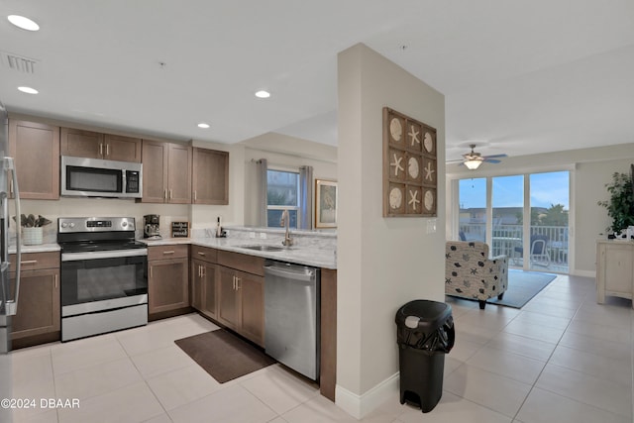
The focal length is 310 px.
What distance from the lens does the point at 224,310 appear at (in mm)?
3320

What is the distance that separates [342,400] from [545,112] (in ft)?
13.8

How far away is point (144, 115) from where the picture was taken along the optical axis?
346 centimetres

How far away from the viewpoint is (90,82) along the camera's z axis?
2635mm

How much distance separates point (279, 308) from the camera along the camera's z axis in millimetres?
2516

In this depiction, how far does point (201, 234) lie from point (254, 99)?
94.3 inches

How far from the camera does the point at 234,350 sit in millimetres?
2932

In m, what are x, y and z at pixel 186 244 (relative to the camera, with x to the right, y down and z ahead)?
(-1.69, 0.42, 3.96)

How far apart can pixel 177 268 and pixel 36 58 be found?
2.49 meters

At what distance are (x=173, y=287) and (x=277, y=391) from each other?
2.20 metres

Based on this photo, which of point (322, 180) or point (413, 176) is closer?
point (413, 176)

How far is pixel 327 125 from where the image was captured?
4531 millimetres

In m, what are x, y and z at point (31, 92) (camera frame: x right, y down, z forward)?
(-2.64, -1.10, 2.82)

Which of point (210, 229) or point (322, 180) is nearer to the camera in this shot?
point (210, 229)

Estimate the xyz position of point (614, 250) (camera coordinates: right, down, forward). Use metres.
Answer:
(4.26, 0.55, 4.37)

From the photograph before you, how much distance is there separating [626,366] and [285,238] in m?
3.23

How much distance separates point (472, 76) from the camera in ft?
8.17

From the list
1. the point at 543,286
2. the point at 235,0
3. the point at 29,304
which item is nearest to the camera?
the point at 235,0

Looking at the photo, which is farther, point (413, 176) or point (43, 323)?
point (43, 323)

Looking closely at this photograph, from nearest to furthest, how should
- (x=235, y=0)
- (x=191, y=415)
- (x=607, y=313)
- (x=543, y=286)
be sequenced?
1. (x=235, y=0)
2. (x=191, y=415)
3. (x=607, y=313)
4. (x=543, y=286)

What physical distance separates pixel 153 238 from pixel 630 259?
662cm

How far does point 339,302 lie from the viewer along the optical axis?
2076mm

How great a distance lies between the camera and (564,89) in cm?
322
